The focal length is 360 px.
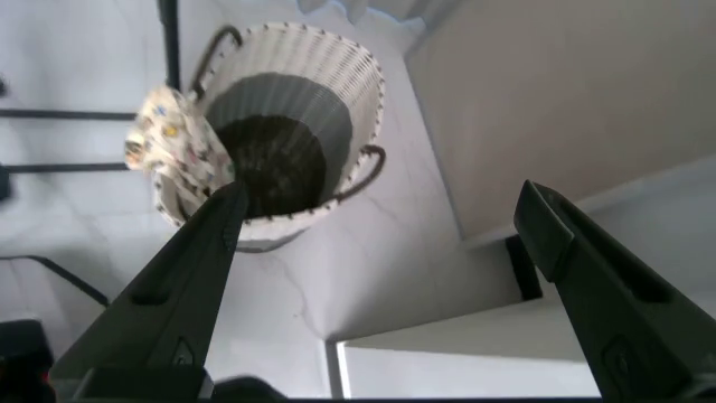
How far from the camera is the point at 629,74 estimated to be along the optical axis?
85.7cm

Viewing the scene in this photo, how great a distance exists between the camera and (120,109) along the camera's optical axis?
0.95m

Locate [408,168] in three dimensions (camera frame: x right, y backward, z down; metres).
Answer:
(0.192, -1.297, -0.112)

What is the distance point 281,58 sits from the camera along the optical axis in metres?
0.80

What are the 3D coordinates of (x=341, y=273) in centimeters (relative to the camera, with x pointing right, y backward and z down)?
(-4.1, -107.4, 22.0)

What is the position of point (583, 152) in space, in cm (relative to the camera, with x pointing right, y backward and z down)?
(60.7, -95.0, -12.4)

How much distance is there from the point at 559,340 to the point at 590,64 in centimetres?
77.7

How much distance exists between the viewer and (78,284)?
0.80 m

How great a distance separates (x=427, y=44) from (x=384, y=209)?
69.4 cm

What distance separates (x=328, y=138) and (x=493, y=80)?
1.961ft

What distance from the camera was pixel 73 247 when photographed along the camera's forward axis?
81.3 cm

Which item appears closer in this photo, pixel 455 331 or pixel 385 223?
pixel 455 331

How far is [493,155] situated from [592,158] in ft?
0.98

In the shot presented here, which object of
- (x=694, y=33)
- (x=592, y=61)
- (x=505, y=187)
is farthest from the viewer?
(x=505, y=187)

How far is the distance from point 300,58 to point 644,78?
805mm

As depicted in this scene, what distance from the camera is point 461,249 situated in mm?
1298

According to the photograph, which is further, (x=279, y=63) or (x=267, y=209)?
(x=267, y=209)

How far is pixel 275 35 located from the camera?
73.4 centimetres

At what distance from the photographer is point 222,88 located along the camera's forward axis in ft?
2.37

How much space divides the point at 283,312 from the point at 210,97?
0.58m

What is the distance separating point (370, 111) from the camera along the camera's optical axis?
0.78 meters

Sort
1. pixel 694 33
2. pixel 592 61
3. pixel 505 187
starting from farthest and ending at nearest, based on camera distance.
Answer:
pixel 505 187 → pixel 592 61 → pixel 694 33
